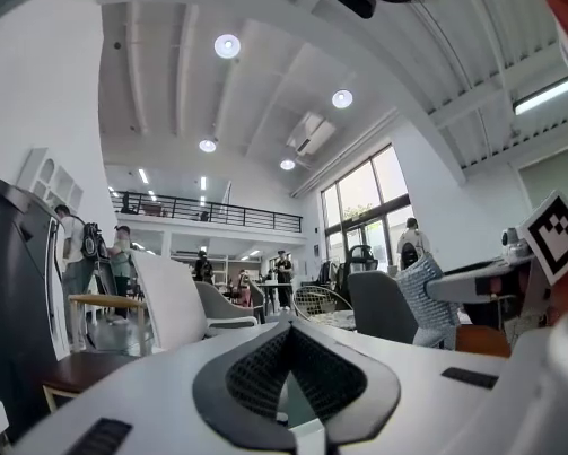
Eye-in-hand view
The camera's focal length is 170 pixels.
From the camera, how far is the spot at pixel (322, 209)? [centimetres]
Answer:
634.8 centimetres
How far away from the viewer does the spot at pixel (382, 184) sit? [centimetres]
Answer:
426.9 centimetres
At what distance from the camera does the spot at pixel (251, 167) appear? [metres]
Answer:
6.233 metres
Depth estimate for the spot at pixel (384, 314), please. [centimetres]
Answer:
66.5 centimetres
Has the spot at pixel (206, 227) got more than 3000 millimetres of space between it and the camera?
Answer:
yep
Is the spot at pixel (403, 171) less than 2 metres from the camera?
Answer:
nope
